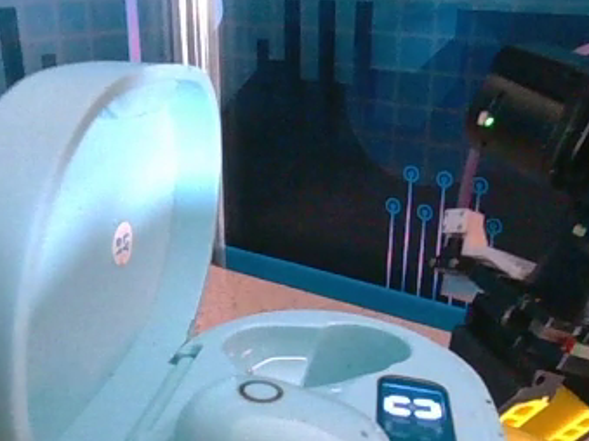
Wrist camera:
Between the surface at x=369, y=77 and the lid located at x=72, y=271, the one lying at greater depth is the surface at x=369, y=77.
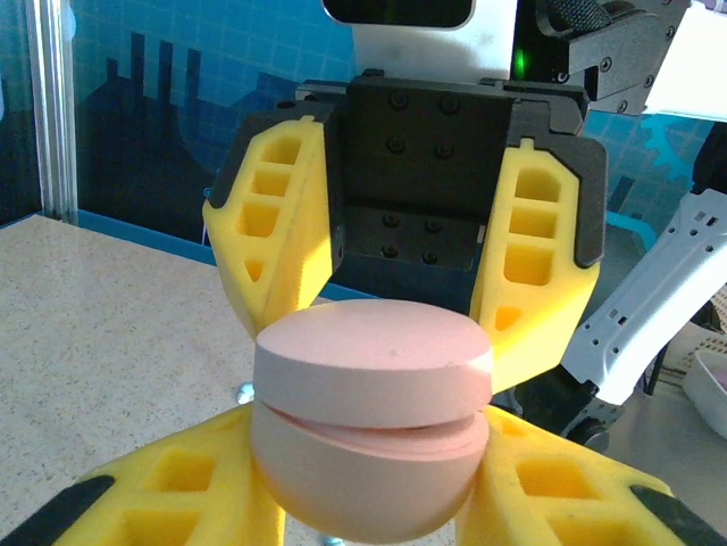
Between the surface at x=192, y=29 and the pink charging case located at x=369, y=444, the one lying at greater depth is the surface at x=192, y=29.
